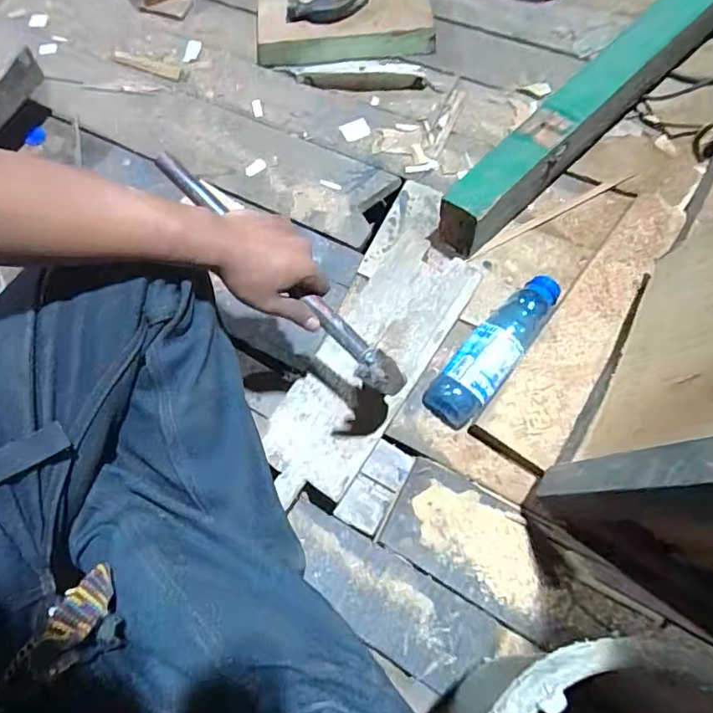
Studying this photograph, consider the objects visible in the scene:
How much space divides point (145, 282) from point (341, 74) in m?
0.56

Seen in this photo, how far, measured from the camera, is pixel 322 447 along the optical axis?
59.3 centimetres

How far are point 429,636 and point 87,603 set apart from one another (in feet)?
1.20

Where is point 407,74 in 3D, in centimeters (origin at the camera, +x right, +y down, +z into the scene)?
(7.8, -44.7, 81.7)

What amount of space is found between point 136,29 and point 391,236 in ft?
2.07

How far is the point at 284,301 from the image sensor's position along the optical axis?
1.571ft

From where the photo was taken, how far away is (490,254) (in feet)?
2.44

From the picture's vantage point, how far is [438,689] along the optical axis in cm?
59.8

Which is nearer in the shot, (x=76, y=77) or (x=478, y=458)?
(x=478, y=458)

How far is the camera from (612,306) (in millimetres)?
681

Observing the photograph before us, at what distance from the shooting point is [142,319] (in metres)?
0.45

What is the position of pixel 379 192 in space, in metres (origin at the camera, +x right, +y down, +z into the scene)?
(0.031, -0.245, 0.770)

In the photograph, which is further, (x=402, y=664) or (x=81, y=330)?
(x=402, y=664)

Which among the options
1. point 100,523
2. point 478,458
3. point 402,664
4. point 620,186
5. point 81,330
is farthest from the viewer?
point 620,186

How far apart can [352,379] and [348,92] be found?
1.624ft

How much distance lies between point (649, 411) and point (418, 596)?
0.30 metres

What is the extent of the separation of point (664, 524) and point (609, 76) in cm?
51.6

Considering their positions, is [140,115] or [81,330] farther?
[140,115]

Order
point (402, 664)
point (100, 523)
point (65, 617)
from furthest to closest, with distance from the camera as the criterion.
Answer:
point (402, 664) → point (100, 523) → point (65, 617)

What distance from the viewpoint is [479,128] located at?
2.622ft

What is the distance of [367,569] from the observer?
625 mm

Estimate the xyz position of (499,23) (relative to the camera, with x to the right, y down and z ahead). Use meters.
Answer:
(0.227, -0.544, 0.855)

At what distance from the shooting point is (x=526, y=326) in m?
0.68
